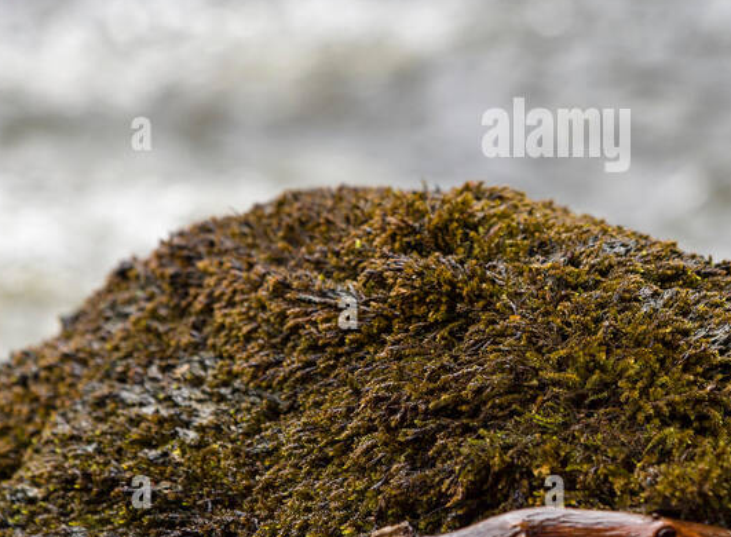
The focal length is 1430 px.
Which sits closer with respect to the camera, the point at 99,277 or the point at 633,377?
the point at 633,377

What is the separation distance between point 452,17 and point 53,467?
8809 mm

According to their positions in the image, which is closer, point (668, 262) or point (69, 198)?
point (668, 262)

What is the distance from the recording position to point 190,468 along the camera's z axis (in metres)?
3.23

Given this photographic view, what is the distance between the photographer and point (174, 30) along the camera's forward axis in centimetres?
1182

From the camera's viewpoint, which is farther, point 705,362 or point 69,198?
point 69,198

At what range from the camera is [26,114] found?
34.0 feet

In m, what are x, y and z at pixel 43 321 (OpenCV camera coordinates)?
(-1.59, 0.26, 7.47)

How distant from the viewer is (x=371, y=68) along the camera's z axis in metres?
11.1

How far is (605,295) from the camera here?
10.0ft

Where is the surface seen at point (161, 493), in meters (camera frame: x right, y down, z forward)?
(-0.43, 0.48, 3.22)

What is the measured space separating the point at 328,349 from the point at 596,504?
809mm

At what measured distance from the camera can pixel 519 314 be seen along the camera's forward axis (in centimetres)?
305

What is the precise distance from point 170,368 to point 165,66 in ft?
26.1

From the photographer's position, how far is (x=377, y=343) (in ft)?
10.5

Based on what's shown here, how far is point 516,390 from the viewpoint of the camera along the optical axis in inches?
115

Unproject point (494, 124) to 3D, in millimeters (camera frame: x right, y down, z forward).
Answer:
(937, -1045, 10367)

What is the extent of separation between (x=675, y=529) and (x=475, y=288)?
0.80 m

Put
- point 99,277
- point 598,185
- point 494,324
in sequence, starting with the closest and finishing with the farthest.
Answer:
point 494,324, point 99,277, point 598,185

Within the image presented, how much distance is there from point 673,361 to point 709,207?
6.46 meters

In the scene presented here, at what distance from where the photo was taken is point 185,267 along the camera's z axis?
3769 millimetres

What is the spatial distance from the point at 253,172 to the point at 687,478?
7227 mm

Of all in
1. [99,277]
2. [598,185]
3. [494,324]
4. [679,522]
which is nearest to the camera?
[679,522]
